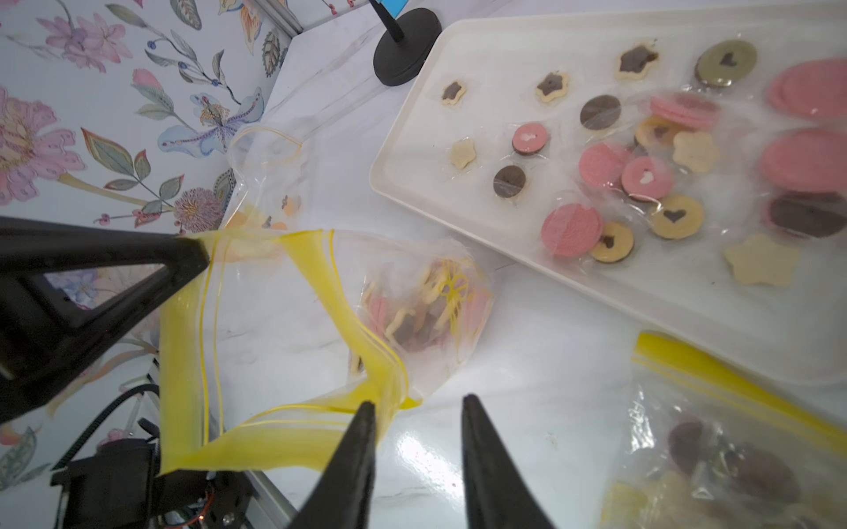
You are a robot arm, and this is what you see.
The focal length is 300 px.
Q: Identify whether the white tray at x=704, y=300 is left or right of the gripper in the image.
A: Right.
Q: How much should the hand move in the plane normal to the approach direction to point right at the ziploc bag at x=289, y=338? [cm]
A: Left by 17.3cm, then down by 19.0cm.
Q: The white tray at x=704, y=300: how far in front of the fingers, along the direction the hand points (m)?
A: 0.099m.
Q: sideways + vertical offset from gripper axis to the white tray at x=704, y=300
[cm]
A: Right by 18.8cm, then down by 2.4cm.
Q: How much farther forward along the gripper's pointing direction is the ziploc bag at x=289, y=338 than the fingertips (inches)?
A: 9.9in.
